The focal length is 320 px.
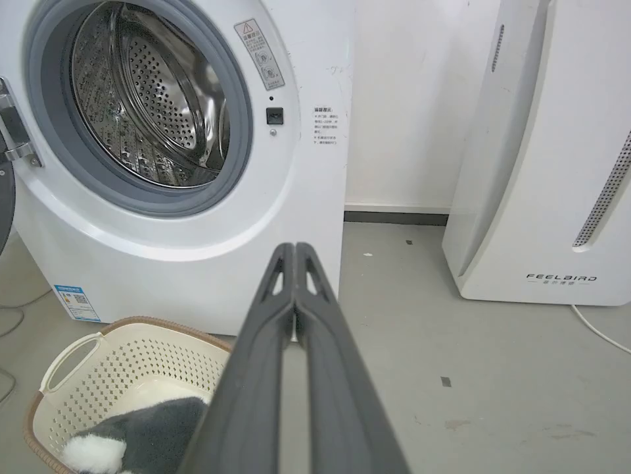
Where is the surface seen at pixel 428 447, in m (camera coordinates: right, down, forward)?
(0.184, 0.343, 0.539)

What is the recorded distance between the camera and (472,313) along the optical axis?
772 millimetres

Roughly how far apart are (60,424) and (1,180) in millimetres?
380

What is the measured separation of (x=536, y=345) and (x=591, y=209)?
0.959ft

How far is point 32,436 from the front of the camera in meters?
0.38

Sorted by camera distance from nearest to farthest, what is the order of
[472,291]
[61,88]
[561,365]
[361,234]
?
[61,88], [561,365], [472,291], [361,234]

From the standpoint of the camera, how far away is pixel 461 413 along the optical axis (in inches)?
23.04

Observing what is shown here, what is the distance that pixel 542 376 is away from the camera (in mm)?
641

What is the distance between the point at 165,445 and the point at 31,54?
21.79 inches

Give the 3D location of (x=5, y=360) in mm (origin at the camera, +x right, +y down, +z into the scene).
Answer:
(-681, 273, 638)

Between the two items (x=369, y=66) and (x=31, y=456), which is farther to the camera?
(x=369, y=66)

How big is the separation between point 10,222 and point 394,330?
0.75 m

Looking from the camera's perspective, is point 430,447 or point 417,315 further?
point 417,315

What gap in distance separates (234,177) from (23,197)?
1.246ft

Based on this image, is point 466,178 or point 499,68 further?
point 466,178

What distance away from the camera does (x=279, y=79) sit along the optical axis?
0.39m

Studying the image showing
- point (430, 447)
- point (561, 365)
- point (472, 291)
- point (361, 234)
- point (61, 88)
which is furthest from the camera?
point (361, 234)

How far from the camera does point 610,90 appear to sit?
0.49 m

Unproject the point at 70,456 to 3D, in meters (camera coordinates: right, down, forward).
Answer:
(-0.323, 0.291, 0.392)

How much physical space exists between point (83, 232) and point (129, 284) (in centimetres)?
12.9

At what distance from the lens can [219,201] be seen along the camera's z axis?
50.4cm

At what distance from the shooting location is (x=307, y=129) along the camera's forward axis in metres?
0.41

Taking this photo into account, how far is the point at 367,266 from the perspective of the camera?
2.973 feet
